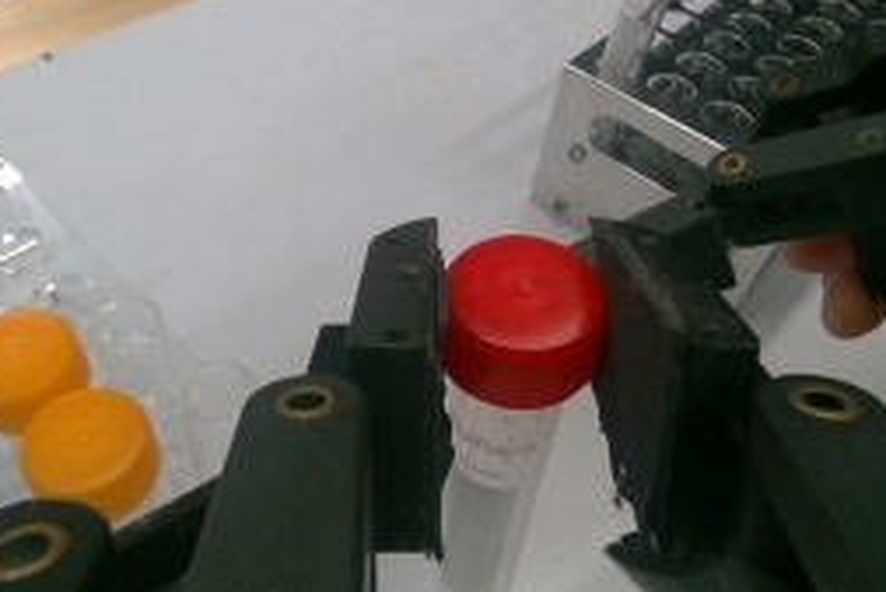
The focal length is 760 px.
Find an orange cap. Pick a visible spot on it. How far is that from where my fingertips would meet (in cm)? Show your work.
Where the fingertips would meet: at (506, 316), depth ≈ 11.2 cm
Orange cap: at (89, 450), depth ≈ 12.2 cm
Ahead = object depth − fingertip depth = 12.2 − 11.2 = 1.0 cm
Right of the fingertips ≈ -6.6 cm
Down from the fingertips ≈ 2.2 cm
Straight-line distance = √(ahead² + right² + down²) = √(1.0² + (-6.6)² + 2.2²) = 7.0 cm
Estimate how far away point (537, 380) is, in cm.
8.8
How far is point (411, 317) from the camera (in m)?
0.08
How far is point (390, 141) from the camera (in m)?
0.37
